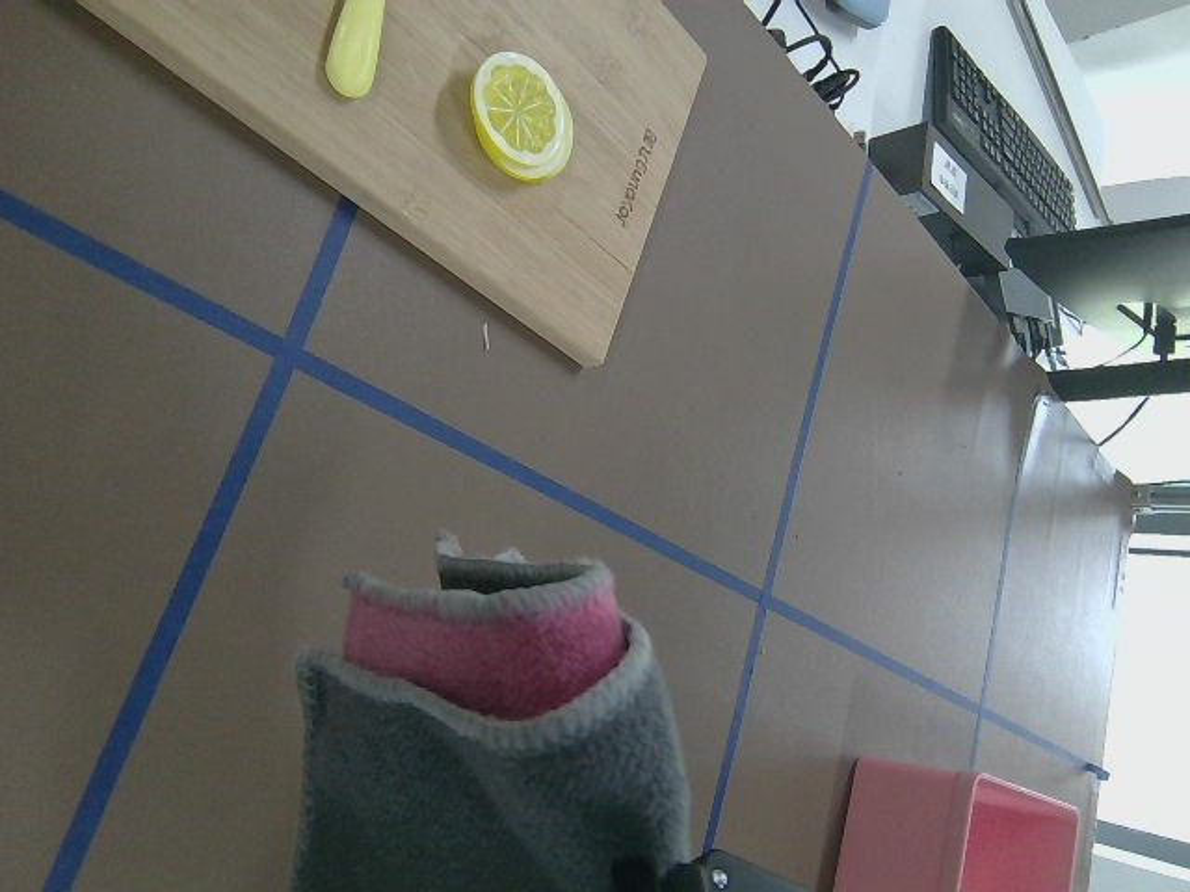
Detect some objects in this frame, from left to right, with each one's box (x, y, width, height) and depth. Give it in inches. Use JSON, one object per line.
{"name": "wooden cutting board", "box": [82, 0, 623, 366], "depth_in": 19.4}
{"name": "yellow-handled utensil", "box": [325, 0, 60, 98], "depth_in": 15.7}
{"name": "lemon half", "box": [470, 52, 105, 130], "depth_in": 17.7}
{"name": "pink plastic bin", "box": [833, 758, 245, 134], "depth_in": 26.0}
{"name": "black keyboard", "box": [930, 26, 145, 210], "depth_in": 41.9}

